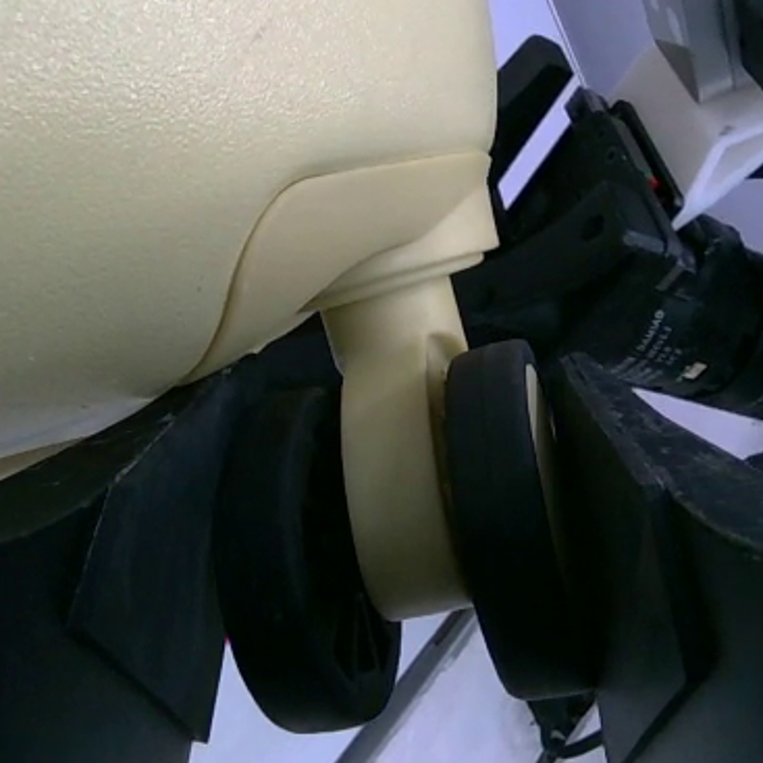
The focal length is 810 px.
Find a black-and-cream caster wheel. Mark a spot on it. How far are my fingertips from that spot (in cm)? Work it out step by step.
Where the fingertips would meet: at (401, 365), depth ≈ 14.9 cm
Black-and-cream caster wheel: at (314, 647), depth ≈ 11.2 cm
Ahead = object depth − fingertip depth = 11.2 − 14.9 = -3.7 cm
Right of the fingertips ≈ -1.1 cm
Down from the fingertips ≈ 3.5 cm
Total distance = √(ahead² + right² + down²) = √((-3.7)² + (-1.1)² + 3.5²) = 5.2 cm
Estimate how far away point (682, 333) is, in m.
0.225
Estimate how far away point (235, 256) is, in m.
0.101
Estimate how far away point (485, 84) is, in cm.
12.2
